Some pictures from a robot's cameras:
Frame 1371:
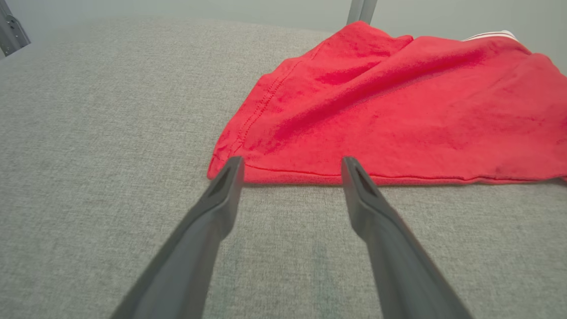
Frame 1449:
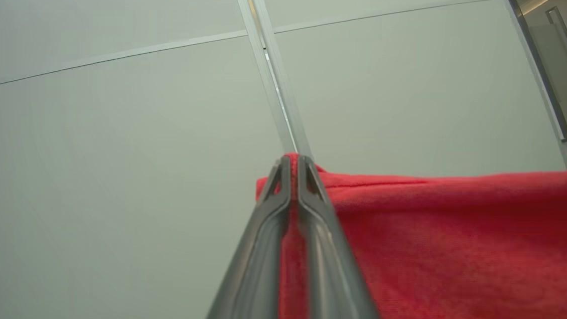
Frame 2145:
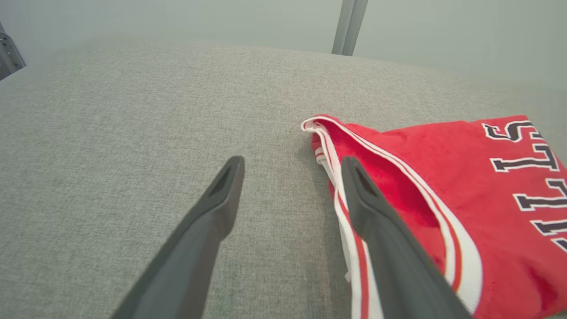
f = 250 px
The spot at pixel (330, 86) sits 302 mm from the camera.
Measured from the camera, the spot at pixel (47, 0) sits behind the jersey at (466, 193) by 442 mm.
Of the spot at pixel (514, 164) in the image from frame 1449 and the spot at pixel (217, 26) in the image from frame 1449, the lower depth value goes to the spot at pixel (217, 26) in the image from frame 1449.
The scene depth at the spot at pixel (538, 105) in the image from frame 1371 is 221 mm.
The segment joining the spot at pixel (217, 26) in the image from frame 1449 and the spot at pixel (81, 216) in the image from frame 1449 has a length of 571 mm.
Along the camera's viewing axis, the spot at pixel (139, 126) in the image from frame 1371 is 190 mm out.
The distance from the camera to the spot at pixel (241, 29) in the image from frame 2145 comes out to 668 mm.
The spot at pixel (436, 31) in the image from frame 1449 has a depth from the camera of 769 mm.
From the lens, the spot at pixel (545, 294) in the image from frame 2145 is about 117 mm away.
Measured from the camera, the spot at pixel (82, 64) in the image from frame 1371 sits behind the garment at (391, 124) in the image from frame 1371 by 42 mm.
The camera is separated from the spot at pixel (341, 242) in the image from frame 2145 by 164 mm.
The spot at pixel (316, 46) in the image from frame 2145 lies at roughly 706 mm from the camera.
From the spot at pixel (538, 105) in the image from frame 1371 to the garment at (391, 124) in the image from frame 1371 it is 158 mm.
